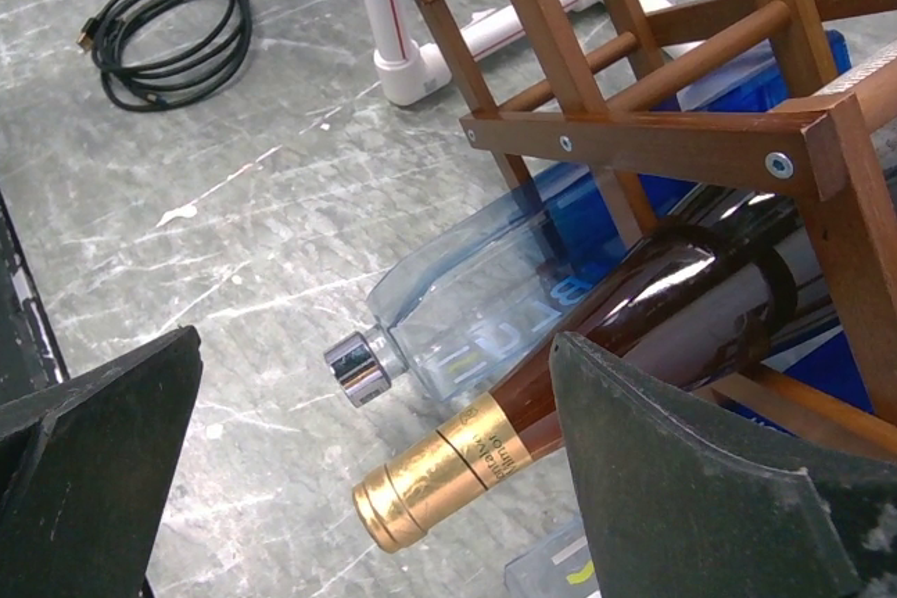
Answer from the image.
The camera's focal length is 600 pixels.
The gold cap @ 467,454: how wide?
I'd say 2.7 cm.
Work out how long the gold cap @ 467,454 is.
It comes to about 6.1 cm.
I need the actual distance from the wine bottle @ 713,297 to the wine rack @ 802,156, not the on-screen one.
7.4 cm or so.
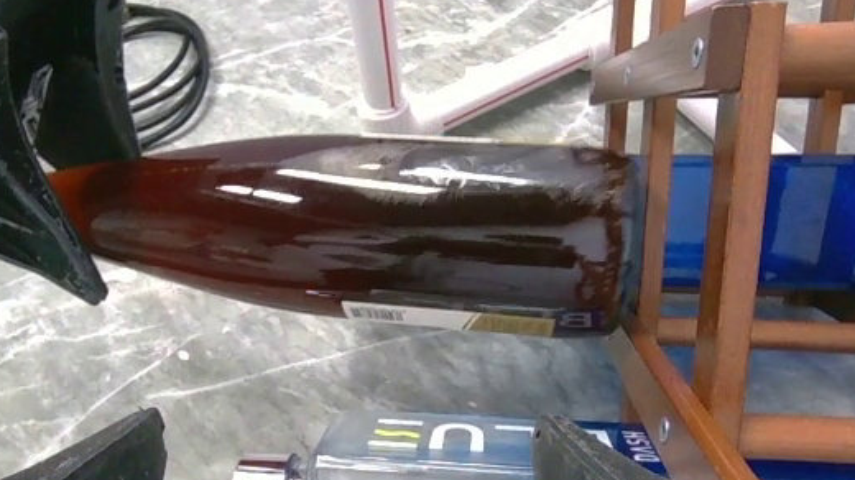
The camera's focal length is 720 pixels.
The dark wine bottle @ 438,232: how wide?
I'd say 6.8 cm.
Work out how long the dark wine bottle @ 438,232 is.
It comes to about 23.0 cm.
